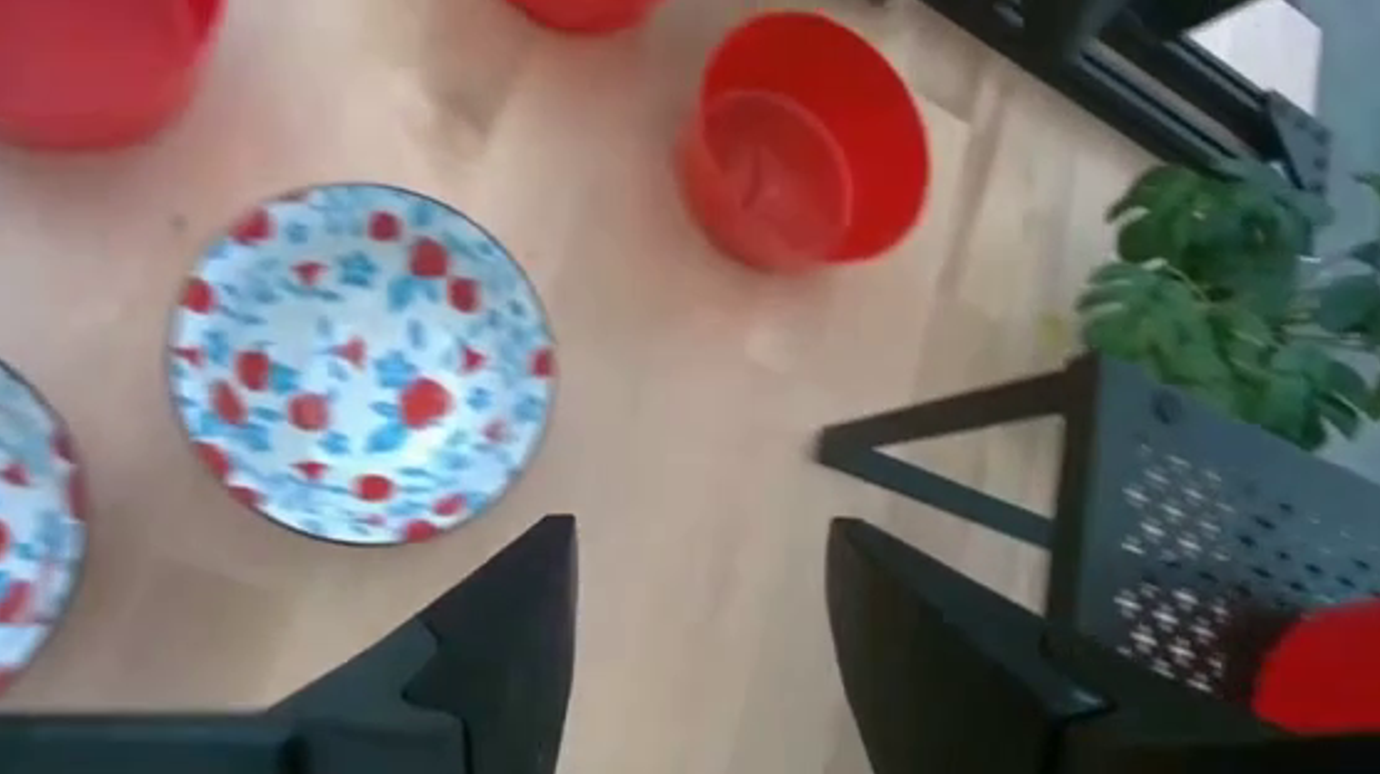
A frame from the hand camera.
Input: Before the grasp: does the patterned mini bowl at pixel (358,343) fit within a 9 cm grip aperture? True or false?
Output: false
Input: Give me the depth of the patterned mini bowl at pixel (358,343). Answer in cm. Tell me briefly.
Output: The patterned mini bowl at pixel (358,343) appears at a camera distance of 30.4 cm.
